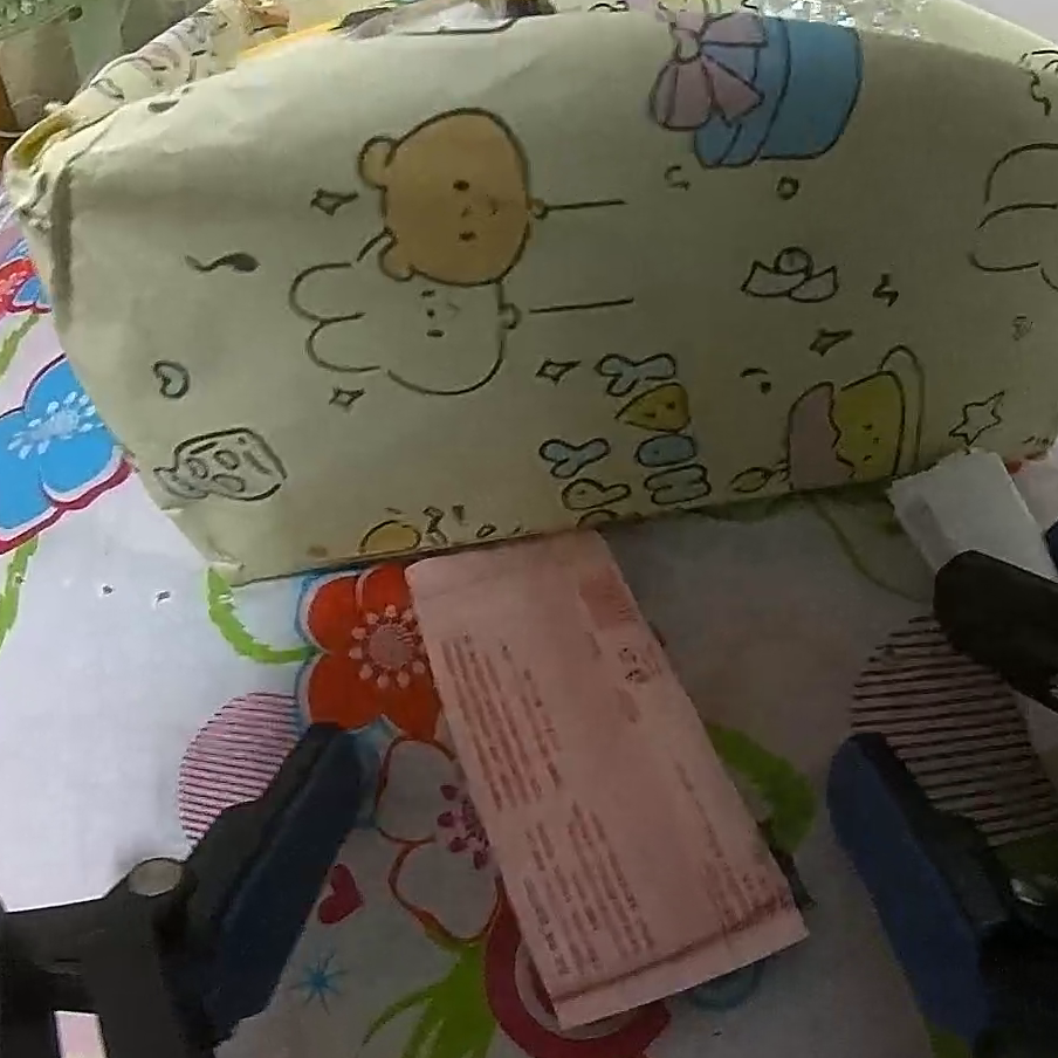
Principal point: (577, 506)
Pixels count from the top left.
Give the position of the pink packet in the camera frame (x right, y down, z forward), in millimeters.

(8, 50, 98)

